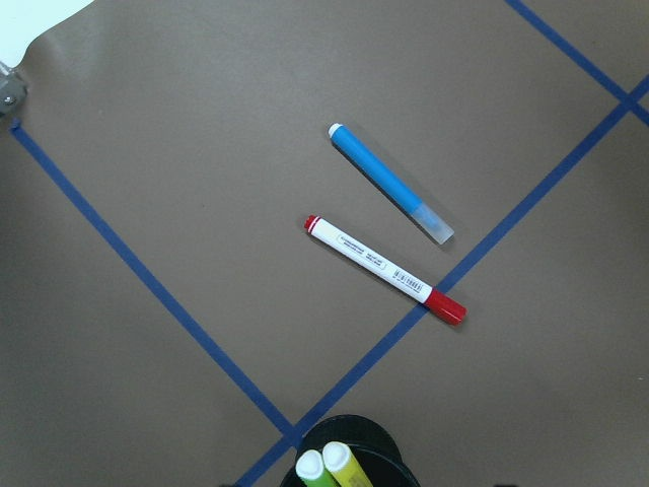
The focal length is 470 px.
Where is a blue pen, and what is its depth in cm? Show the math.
Position in the image: (346, 141)
Endpoints: (331, 127), (447, 238)
Span in pixels = sqrt((447 - 331)^2 + (238 - 127)^2) = 161 px
True span ≈ 13.2 cm
Depth = focal length * true span / span in pixels = 470 * 13.2 / 161 = 38.5 cm
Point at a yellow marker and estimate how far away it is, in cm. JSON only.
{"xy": [341, 462], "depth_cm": 25.3}
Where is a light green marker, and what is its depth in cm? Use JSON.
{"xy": [309, 467], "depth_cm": 25.3}
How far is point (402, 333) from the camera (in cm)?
37.1
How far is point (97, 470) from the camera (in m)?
0.364
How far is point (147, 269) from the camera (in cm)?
38.7
